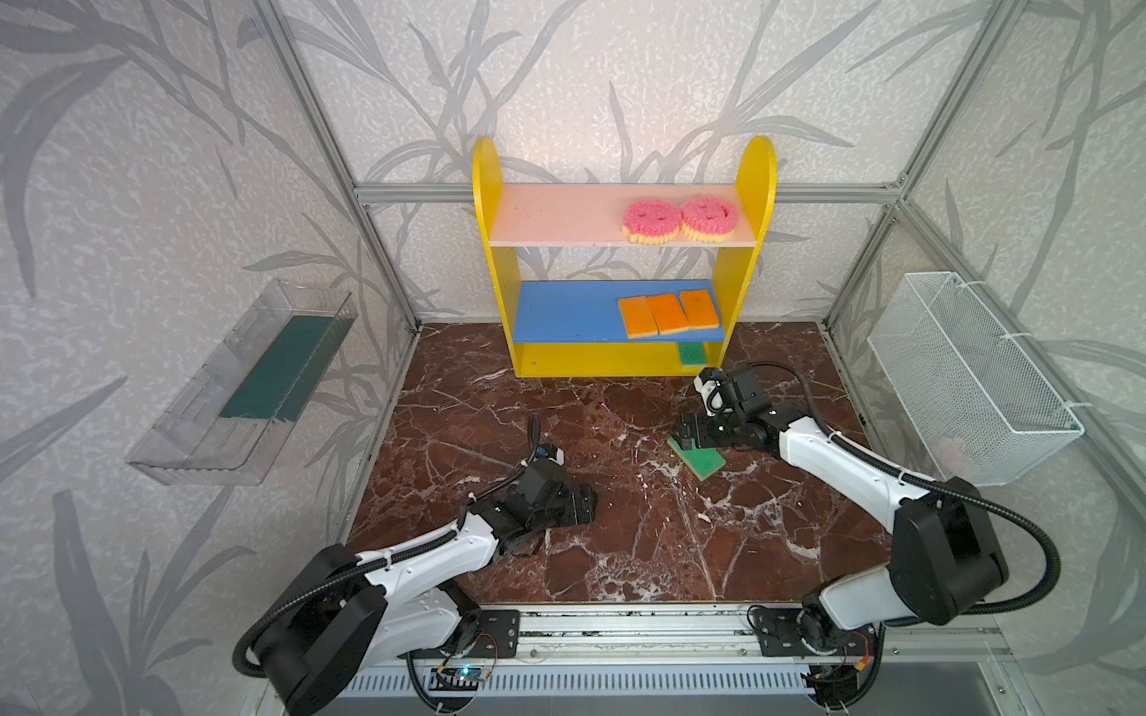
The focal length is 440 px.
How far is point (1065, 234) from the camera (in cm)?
65.3
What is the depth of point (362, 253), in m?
1.041
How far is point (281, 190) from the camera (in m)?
0.780
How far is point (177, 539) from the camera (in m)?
0.595
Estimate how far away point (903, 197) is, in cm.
96.0
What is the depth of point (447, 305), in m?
1.244
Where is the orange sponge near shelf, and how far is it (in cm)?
(700, 311), 103.9 cm
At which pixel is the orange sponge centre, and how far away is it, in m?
(668, 314), 1.038 m
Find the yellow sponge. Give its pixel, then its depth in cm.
(638, 318), 104.2 cm
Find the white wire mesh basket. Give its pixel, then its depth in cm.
(989, 409), 62.7 cm
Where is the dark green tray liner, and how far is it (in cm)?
(290, 372), 65.0 cm
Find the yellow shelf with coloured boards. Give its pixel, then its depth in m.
(558, 329), 1.018 m
